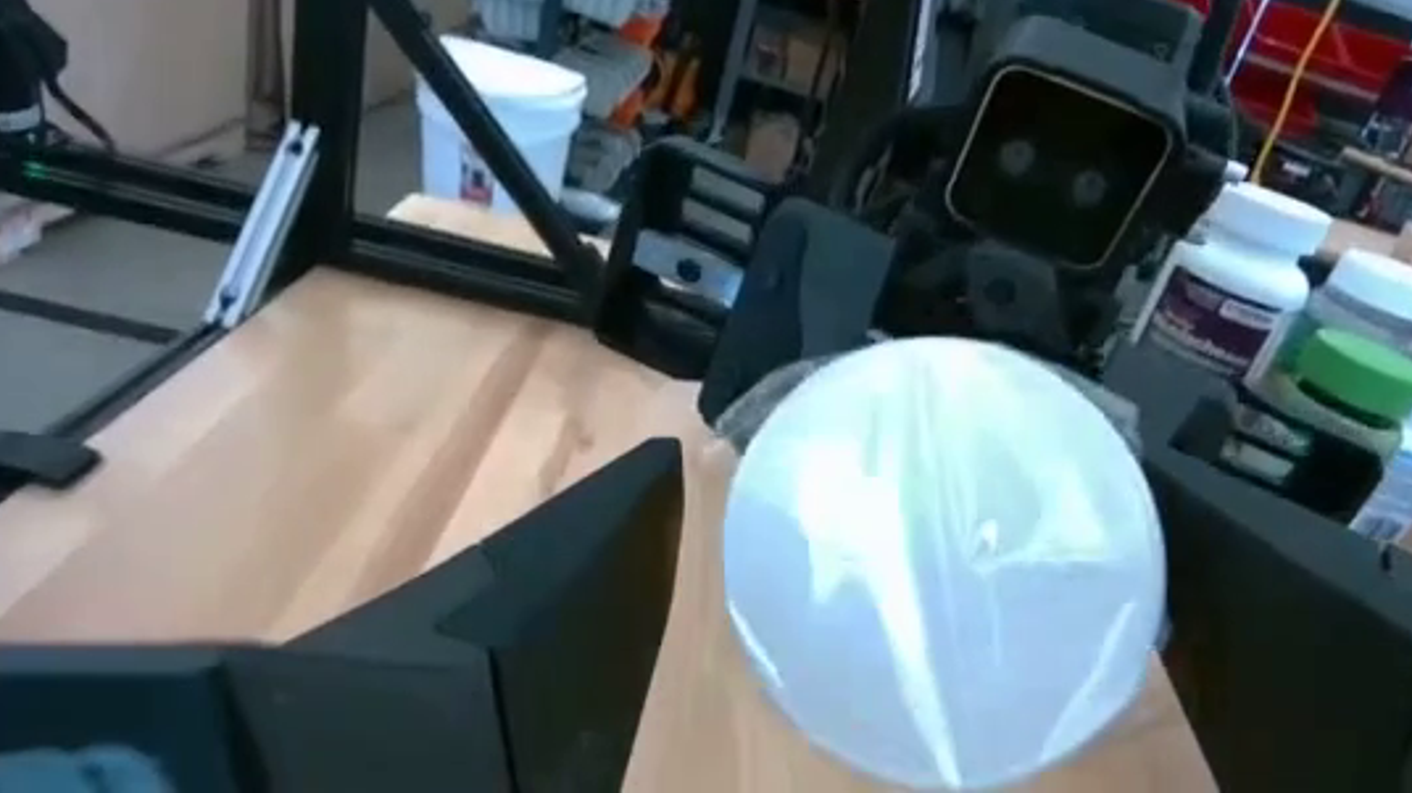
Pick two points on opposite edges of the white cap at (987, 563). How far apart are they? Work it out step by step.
Actual span ≈ 4.4 cm
Endpoints: (725, 563), (1165, 563)
Apparent span = 1165 − 725 = 440 px
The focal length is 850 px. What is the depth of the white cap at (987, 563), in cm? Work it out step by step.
Distance from the camera = focal length × actual span / apparent span = 850 × 4.4 / 440 = 8.5 cm
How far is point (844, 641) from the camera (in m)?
0.083
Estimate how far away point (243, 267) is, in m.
0.562
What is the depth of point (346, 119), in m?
0.601
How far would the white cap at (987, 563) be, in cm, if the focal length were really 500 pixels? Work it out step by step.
Distance from the camera = focal length × actual span / apparent span = 500 × 4.4 / 440 = 5.0 cm
